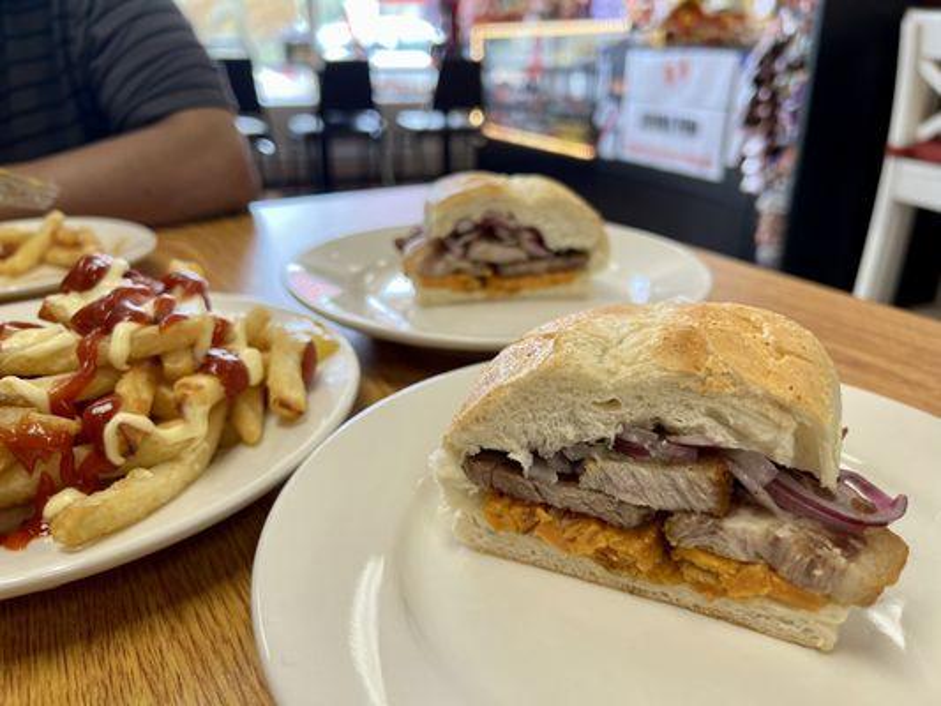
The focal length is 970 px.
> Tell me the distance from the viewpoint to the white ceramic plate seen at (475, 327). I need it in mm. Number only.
468
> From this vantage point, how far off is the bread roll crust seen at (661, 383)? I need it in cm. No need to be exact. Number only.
28
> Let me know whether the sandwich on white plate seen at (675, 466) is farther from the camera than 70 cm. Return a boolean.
False
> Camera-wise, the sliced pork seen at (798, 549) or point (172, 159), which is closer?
sliced pork seen at (798, 549)
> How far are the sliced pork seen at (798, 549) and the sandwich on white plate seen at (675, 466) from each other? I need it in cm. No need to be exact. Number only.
4
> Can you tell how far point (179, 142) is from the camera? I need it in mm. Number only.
685
